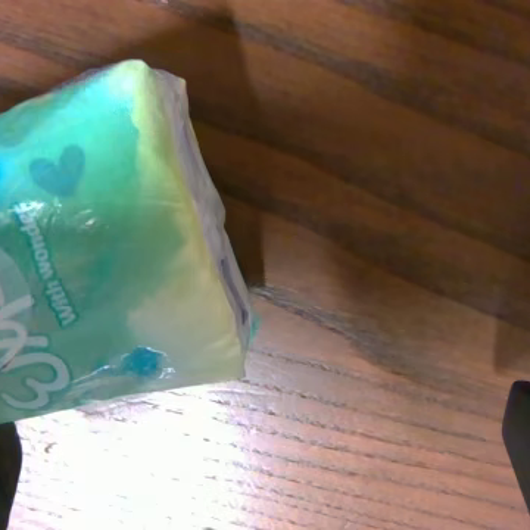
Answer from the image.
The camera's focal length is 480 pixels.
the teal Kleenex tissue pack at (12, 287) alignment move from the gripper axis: Left 3.3 cm, then up 4.0 cm.
